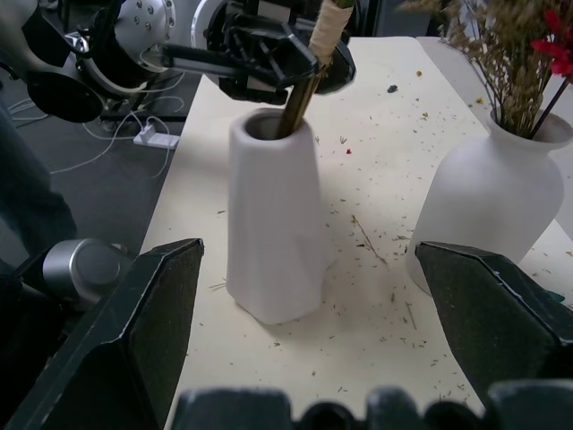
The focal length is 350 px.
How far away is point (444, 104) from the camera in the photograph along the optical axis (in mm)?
493

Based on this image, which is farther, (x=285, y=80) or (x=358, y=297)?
(x=358, y=297)

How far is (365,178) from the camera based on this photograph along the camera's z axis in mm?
370

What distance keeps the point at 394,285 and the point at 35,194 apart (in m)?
0.923

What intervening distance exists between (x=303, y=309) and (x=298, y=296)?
0.017m

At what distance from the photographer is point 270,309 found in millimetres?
229

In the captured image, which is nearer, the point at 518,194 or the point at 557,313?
the point at 557,313

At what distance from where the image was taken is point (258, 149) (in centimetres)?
16.5

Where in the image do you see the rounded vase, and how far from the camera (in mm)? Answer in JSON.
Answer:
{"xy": [498, 201], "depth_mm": 201}

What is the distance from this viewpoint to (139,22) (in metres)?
0.276

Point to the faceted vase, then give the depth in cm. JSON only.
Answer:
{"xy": [273, 224], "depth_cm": 18.8}

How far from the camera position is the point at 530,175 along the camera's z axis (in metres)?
0.192

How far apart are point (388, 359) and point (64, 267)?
332mm

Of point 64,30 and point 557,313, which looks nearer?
point 557,313

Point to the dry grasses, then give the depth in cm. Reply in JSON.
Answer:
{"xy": [510, 55], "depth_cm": 16.5}

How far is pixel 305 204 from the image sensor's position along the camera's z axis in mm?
189

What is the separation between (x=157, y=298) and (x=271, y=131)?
137 millimetres

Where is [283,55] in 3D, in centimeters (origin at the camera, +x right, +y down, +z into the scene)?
(0.0, -6.3, 13.9)

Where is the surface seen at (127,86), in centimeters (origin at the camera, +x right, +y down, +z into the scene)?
(-14.5, -12.0, 32.7)

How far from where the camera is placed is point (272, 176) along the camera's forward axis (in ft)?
0.564
